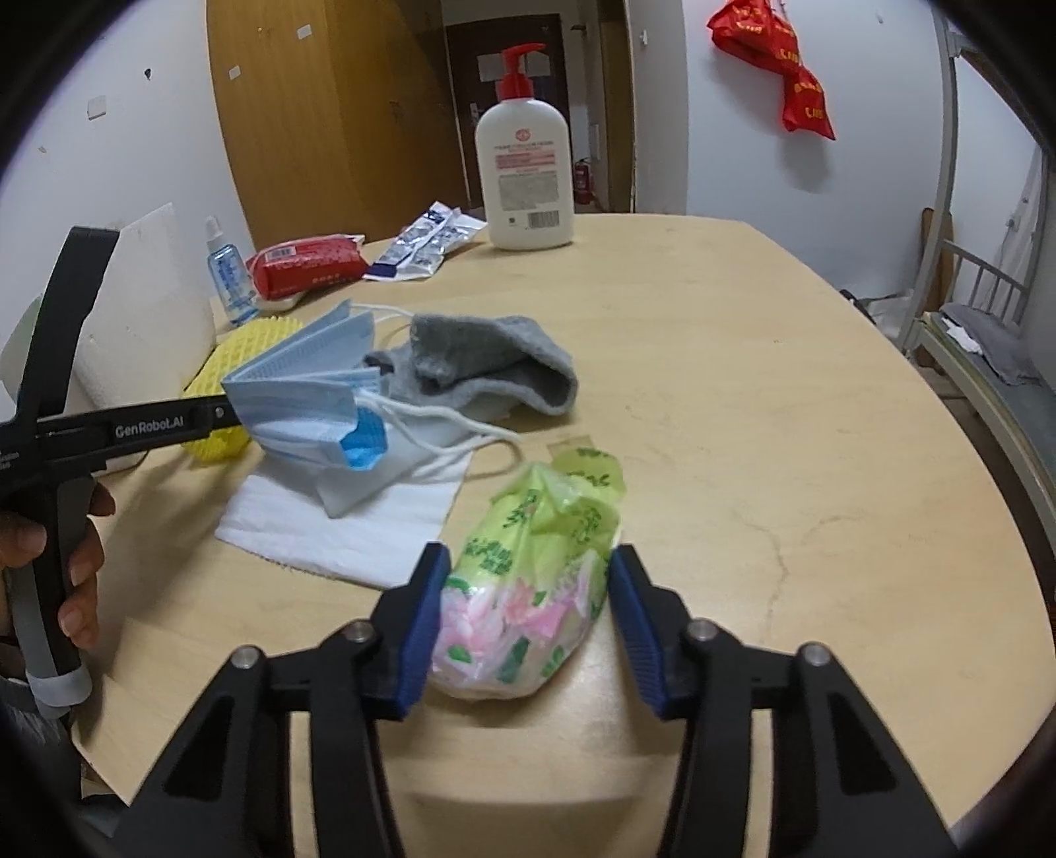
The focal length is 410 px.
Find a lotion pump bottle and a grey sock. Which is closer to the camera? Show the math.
Lotion pump bottle: at (524, 171), depth ≈ 28.6 cm
Grey sock: at (489, 362), depth ≈ 17.3 cm
Comparison: 17.3 < 28.6
Closer to the camera: grey sock
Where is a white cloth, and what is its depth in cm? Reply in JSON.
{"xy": [356, 527], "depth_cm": 14.8}
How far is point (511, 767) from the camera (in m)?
0.088
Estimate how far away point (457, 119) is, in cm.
280.2
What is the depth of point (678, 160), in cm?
119.6
